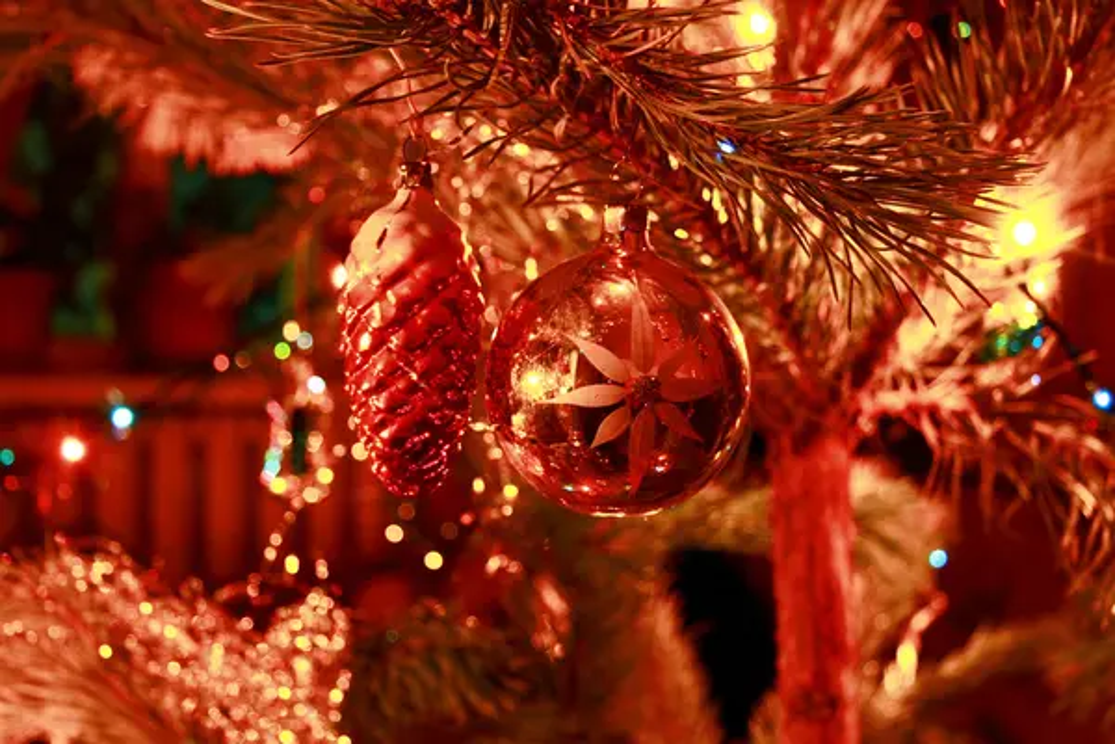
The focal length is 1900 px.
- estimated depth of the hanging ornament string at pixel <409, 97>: 49.8 cm
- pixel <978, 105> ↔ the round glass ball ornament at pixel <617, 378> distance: 16.3 cm
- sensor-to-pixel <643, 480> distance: 49.3 cm
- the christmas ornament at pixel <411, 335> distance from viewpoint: 50.4 cm
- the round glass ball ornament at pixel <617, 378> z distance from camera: 48.7 cm
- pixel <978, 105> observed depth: 57.3 cm
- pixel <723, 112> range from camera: 47.9 cm
